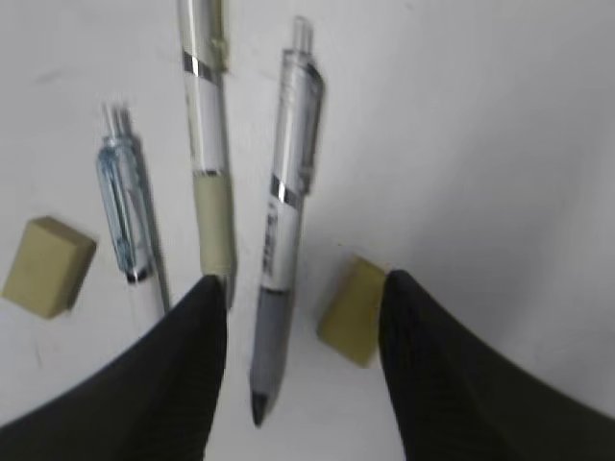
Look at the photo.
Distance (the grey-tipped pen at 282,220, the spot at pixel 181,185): 1.5 in
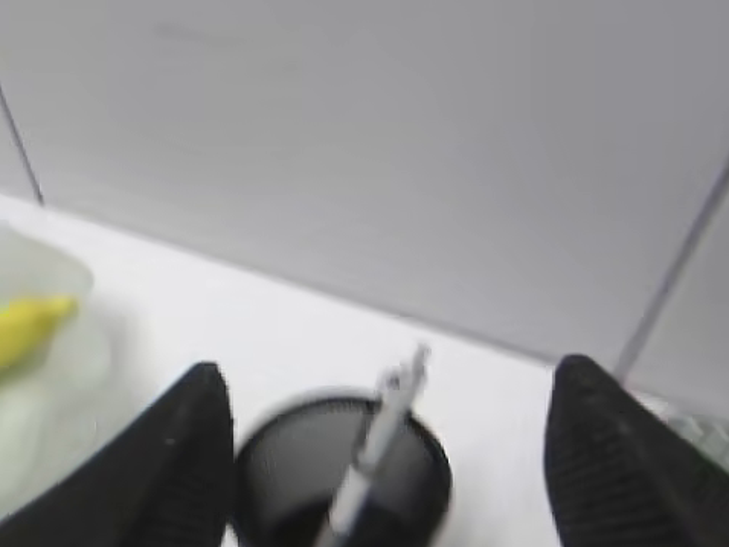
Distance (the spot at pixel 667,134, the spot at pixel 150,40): 10.9 in
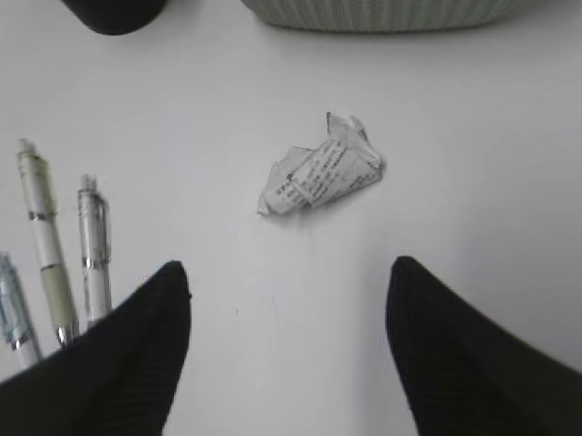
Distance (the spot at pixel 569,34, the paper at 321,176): 6.4 in
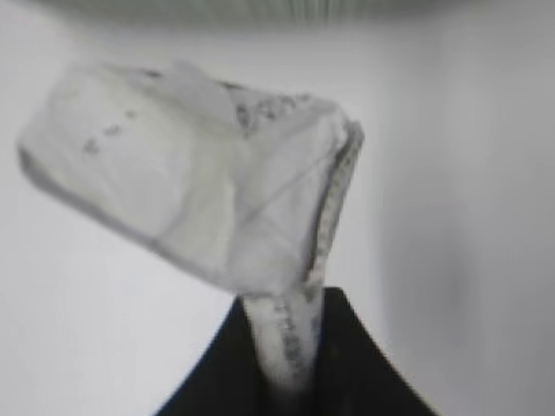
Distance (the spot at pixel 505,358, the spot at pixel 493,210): 2.0 in
